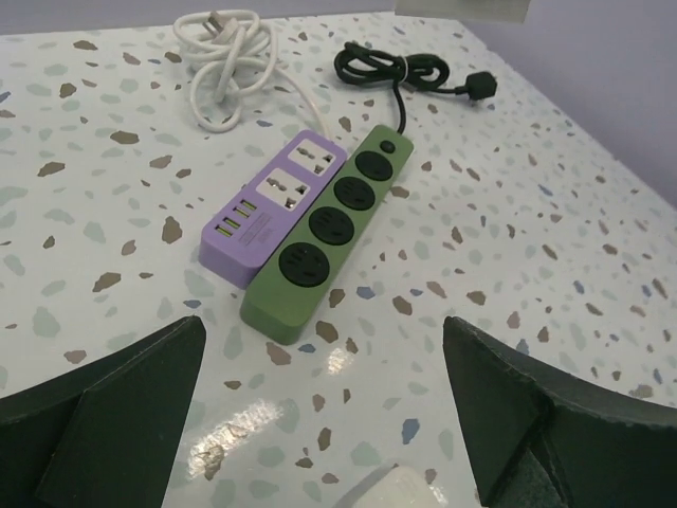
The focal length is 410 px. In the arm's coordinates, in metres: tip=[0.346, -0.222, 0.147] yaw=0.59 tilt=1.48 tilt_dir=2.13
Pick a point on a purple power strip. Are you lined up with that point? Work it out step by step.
Purple power strip: pixel (275, 206)
Going straight down, the gripper lands at: (268, 424)
Offset right in the image ≈ -0.014 m
Offset up in the image ≈ 0.149 m
Image right, in the arm's axes = (cos(yaw), sin(yaw)) = (cos(0.59), sin(0.59)) = (0.831, 0.556)
Image up, in the arm's axes = (-sin(yaw), cos(yaw)) = (-0.556, 0.831)
Move = offset right × image right + offset up × image up = -0.014 × (0.831, 0.556) + 0.149 × (-0.556, 0.831) = (-0.094, 0.116) m
Goal = tip + move = (0.346, -0.222) + (-0.094, 0.116) = (0.252, -0.106) m
Length of the move = √((-0.094)² + 0.116²) = 0.149 m
Lined up (within 0.02 m)? 0.149 ≥ 0.02, so no
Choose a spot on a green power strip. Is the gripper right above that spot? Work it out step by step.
Green power strip: pixel (328, 228)
Going straight down, the gripper lands at: (268, 424)
Offset right in the image ≈ 0.027 m
Offset up in the image ≈ 0.138 m
Image right, in the arm's axes = (cos(yaw), sin(yaw)) = (cos(0.59), sin(0.59)) = (0.831, 0.556)
Image up, in the arm's axes = (-sin(yaw), cos(yaw)) = (-0.556, 0.831)
Move = offset right × image right + offset up × image up = 0.027 × (0.831, 0.556) + 0.138 × (-0.556, 0.831) = (-0.054, 0.130) m
Goal = tip + move = (0.346, -0.222) + (-0.054, 0.130) = (0.292, -0.092) m
Length of the move = √((-0.054)² + 0.130²) = 0.141 m
Lined up (within 0.02 m)? 0.141 ≥ 0.02, so no
